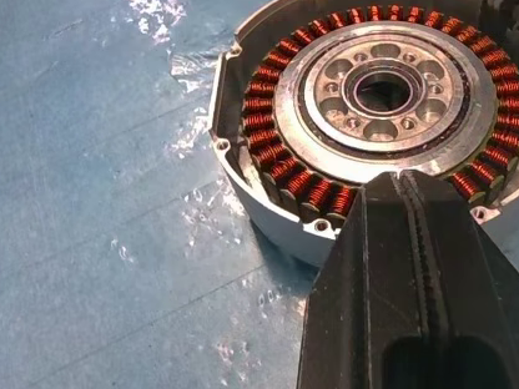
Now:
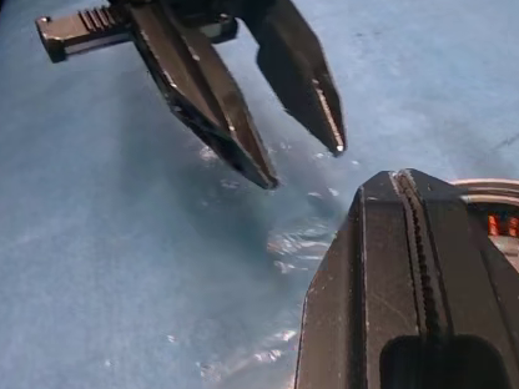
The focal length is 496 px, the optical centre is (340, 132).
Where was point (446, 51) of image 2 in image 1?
out of view
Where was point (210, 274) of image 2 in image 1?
[118, 98]
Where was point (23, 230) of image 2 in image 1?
out of view
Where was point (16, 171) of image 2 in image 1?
out of view
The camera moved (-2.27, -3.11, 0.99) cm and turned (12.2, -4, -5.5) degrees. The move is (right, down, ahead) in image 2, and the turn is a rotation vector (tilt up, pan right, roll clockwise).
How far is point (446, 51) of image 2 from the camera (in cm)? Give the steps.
Same point in image 1: out of view, so can't triangulate
Depth by eye ≈ 28.3 cm
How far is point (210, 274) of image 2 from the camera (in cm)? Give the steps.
Same point in image 1: (118, 98)
Lens distortion: small
Without the rotation = (118, 98) rotated by (-12.2, 4, 5.5) degrees = (157, 184)
Disparity in y = 184 − 274 = -90 px
Pixels from centre = 184 − 132 = 52 px
Depth = (focal length × move down − pixels from centre × move ahead) / disparity = (496 × (-3.11) − 52 × 0.99) / (-90) = (-1542.56 − 51.48) / (-90) = -1594.04 / (-90) = 17.7 cm
